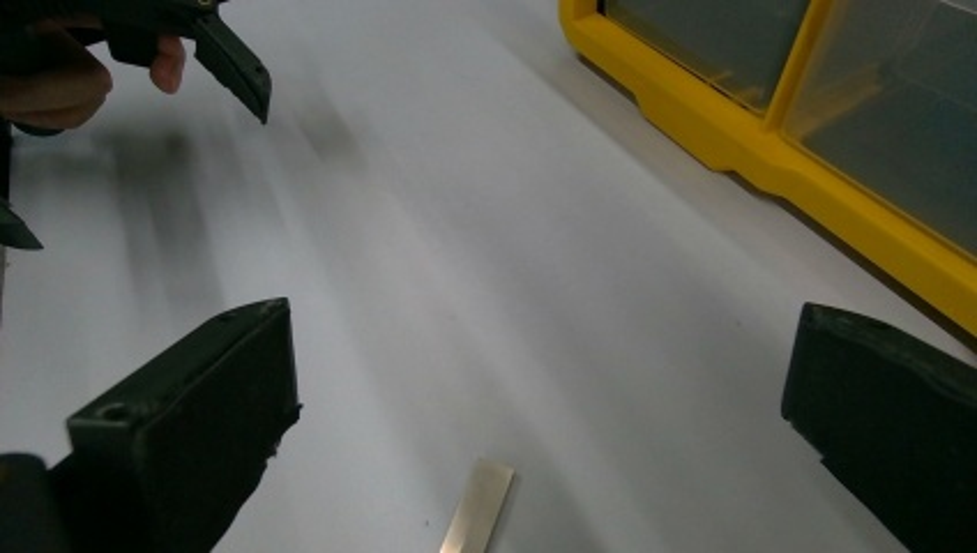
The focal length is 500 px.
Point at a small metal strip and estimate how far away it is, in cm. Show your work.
Position in the image: (489, 480)
Edge pixels: (460, 503), (497, 518)
Size in pixels = sqrt((497 - 460)^2 + (518 - 503)^2) = 40 px
Actual size: about 1.2 cm
Depth = focal length * actual size / size in pixels = 500 * 1.2 / 40 = 15.0 cm
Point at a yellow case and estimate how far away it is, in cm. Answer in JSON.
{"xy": [731, 134], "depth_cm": 20.5}
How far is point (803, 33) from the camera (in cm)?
16.8
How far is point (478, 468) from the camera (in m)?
0.158
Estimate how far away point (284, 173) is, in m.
0.261
